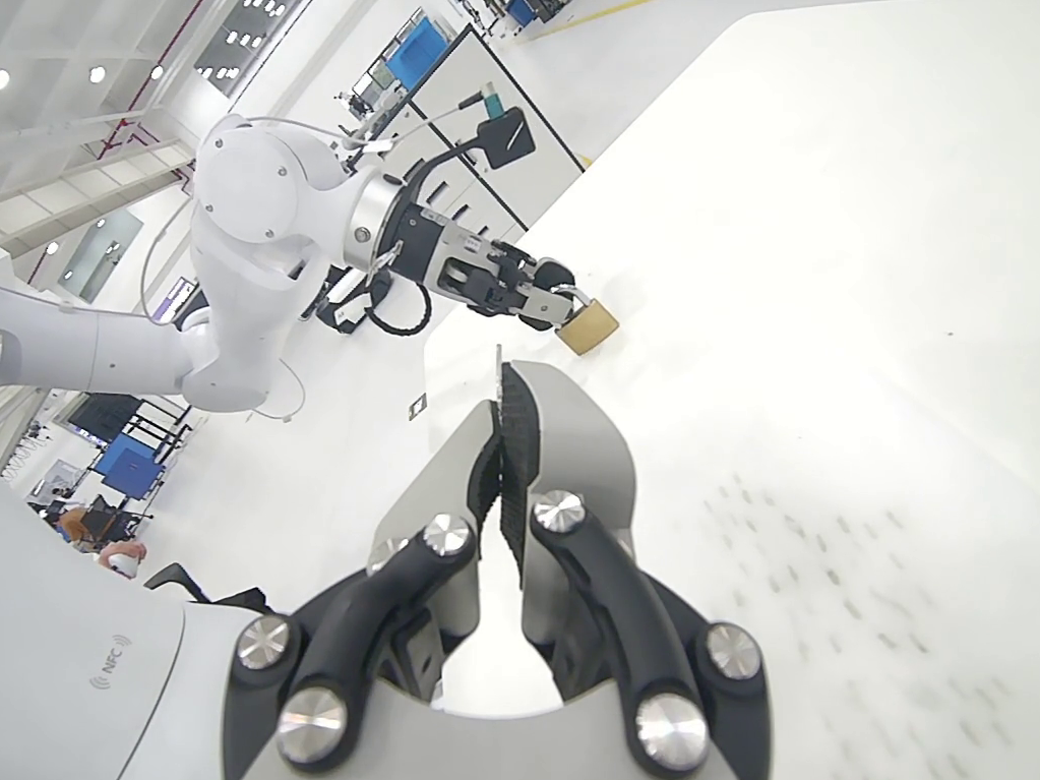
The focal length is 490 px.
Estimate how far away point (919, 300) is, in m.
0.230
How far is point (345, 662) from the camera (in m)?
0.065
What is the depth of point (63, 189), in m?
4.629
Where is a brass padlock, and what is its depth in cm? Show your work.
Pixel: (594, 321)
Edges: (559, 337), (596, 300)
Size in pixels = sqrt((596 - 559)^2 + (337 - 300)^2) = 52 px
Real size: about 4.3 cm
Distance from the camera = focal length * real size / size in pixels = 490 * 4.3 / 52 = 40.5 cm
